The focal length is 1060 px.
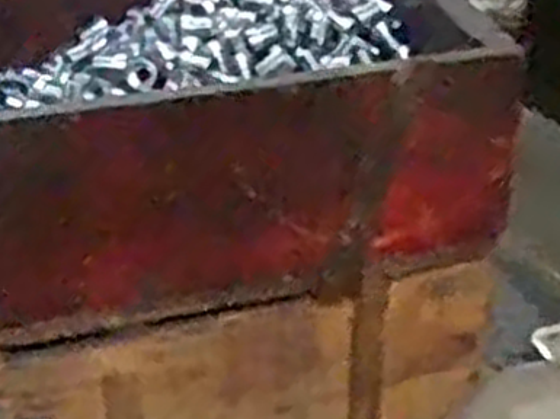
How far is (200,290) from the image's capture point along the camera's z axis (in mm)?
681

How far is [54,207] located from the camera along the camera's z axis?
620 mm

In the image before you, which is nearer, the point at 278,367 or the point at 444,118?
the point at 444,118

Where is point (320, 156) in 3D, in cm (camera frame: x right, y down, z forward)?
(2.5, -3.3, 65.3)

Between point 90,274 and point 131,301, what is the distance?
0.112 feet

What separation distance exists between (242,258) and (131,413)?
124 millimetres

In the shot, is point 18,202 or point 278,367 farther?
point 278,367

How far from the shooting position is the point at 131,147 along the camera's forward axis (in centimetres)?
61.7

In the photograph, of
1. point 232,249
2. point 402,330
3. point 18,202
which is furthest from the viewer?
point 402,330

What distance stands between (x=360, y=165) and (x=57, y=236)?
0.190 meters

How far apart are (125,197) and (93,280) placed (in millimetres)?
57

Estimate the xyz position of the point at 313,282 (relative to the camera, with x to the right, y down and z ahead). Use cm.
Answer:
(2.1, 4.7, 70.4)

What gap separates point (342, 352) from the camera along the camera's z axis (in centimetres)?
74.2

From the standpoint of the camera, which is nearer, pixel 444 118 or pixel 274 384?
pixel 444 118

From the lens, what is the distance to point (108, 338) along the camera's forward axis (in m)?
0.671

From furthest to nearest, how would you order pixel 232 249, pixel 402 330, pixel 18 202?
pixel 402 330
pixel 232 249
pixel 18 202

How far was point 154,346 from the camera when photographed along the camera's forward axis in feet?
2.246

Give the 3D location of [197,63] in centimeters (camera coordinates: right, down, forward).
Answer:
(-5.5, -9.6, 69.6)

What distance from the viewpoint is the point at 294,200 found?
0.666 m

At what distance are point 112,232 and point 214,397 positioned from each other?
149mm

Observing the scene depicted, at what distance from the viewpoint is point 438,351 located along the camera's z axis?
76.8 centimetres

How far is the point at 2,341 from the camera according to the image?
0.647 metres

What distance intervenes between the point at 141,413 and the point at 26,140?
0.206 metres
